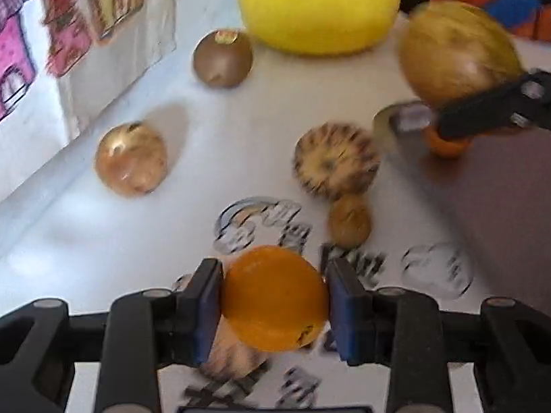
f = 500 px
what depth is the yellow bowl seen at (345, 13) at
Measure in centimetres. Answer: The yellow bowl seen at (345, 13) sits about 45.4 cm away.
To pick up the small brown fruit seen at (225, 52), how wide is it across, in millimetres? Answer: Around 54 mm across.
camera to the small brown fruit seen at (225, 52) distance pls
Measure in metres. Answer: It's about 0.433 m away.
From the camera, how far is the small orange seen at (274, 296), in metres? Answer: About 0.138 m from the camera.
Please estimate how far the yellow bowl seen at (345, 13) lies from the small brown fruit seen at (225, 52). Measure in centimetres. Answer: It comes to 11.9 cm.
